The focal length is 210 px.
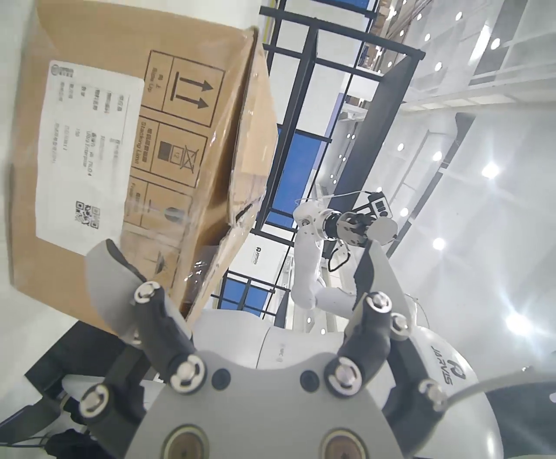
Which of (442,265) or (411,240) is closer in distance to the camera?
(442,265)

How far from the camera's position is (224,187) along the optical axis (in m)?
0.149

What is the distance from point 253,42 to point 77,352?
780 mm

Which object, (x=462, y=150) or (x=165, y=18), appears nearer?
(x=165, y=18)

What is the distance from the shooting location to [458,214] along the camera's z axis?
3.387 metres

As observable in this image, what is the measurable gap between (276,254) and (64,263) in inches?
139.80

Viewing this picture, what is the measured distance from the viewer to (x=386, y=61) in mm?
3968

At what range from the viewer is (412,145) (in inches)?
171.78

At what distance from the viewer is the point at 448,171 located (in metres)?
3.634

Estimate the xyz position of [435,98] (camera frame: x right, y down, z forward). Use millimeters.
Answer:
(3032, -2416, 3478)

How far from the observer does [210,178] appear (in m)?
0.131

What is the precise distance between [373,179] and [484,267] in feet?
10.095

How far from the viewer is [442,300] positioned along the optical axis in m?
3.457

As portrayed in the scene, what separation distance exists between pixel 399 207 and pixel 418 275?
151.2 centimetres

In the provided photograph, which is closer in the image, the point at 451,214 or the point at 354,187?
the point at 354,187

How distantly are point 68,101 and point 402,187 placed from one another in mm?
5511

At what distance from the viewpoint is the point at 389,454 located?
0.042 metres

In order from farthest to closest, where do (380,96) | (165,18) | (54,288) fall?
(380,96) > (54,288) > (165,18)

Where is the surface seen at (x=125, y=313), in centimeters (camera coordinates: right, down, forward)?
(-5.3, 3.0, 7.7)

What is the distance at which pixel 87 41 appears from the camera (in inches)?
4.47

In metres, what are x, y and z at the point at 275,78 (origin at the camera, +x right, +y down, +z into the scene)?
(0.126, -1.941, 2.552)

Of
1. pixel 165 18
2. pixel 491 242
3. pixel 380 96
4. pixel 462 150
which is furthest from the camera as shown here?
pixel 462 150

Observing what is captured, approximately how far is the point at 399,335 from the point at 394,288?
0.024 m
